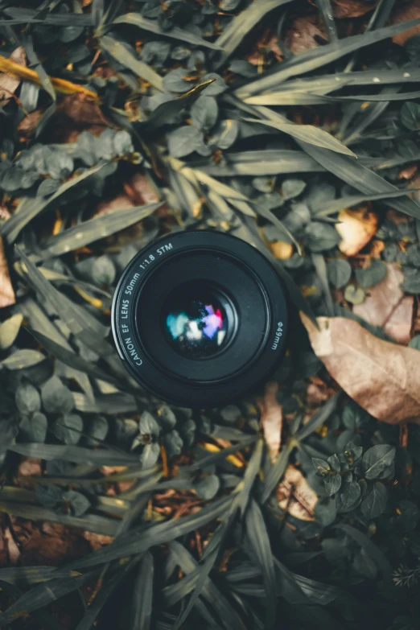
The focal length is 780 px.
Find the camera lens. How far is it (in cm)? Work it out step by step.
Position in the image: (199, 318)
Edges: (173, 234), (226, 401)
Span in the image = √((226 - 173)² + (401 - 234)²) = 175 px
Physical span ≈ 6.9 cm
Depth = focal length × physical span / span in the image = 780 × 6.9 / 175 = 30.8 cm
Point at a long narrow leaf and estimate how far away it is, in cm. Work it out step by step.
Position in the image: (153, 535)
Edges: (67, 567), (230, 501)
Span in the image = √((230 - 67)² + (567 - 501)²) = 176 px
Physical span ≈ 7.1 cm
Depth = focal length × physical span / span in the image = 780 × 7.1 / 176 = 31.5 cm
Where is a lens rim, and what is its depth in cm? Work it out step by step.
Position in the image: (170, 381)
Edges: (166, 235), (229, 401)
Span in the image = √((229 - 166)² + (401 - 235)²) = 178 px
Physical span ≈ 6.8 cm
Depth = focal length × physical span / span in the image = 780 × 6.8 / 178 = 29.8 cm
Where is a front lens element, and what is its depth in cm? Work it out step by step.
Position in the image: (195, 322)
Edges: (182, 286), (207, 356)
Span in the image = √((207 - 182)² + (356 - 286)²) = 74 px
Physical span ≈ 3.0 cm
Depth = focal length × physical span / span in the image = 780 × 3.0 / 74 = 31.6 cm
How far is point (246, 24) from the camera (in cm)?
32.5
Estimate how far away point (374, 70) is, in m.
0.33
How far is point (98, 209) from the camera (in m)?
0.33
